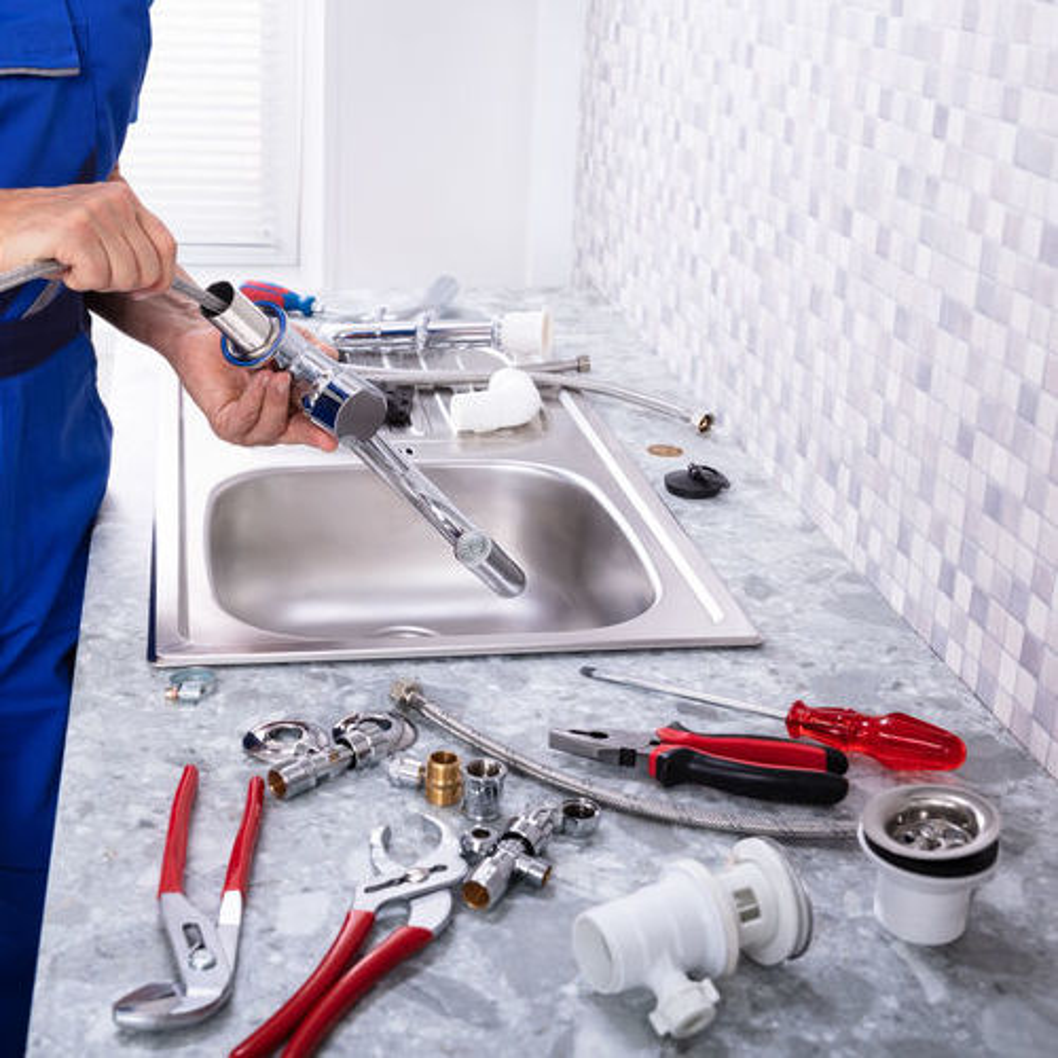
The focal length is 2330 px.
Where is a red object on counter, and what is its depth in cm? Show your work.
Pixel: (881, 737)
Opposite edges: (788, 718), (965, 756)
Size in pixels = sqrt((965 - 788)^2 + (756 - 718)^2) = 181 px
Actual size: about 10.9 cm
Depth = focal length * actual size / size in pixels = 2330 * 10.9 / 181 = 140.3 cm
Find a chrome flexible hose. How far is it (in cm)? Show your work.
Pixel: (614, 798)
Opposite edges: (390, 697), (851, 836)
Size in pixels = sqrt((851 - 390)^2 + (836 - 697)^2) = 481 px
Actual size: about 27.9 cm
Depth = focal length * actual size / size in pixels = 2330 * 27.9 / 481 = 135.1 cm
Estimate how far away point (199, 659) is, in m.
1.508
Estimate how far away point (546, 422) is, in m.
2.042
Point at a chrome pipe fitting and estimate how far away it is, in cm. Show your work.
Pixel: (324, 752)
Opposite edges: (252, 756), (415, 731)
Size in pixels = sqrt((415 - 252)^2 + (756 - 731)^2) = 165 px
Actual size: about 9.9 cm
Depth = focal length * actual size / size in pixels = 2330 * 9.9 / 165 = 139.8 cm
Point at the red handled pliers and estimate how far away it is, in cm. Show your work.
Pixel: (718, 760)
Opposite edges: (549, 739), (847, 781)
Size in pixels = sqrt((847 - 549)^2 + (781 - 739)^2) = 301 px
Actual size: about 17.8 cm
Depth = focal length * actual size / size in pixels = 2330 * 17.8 / 301 = 137.8 cm
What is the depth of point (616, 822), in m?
1.353
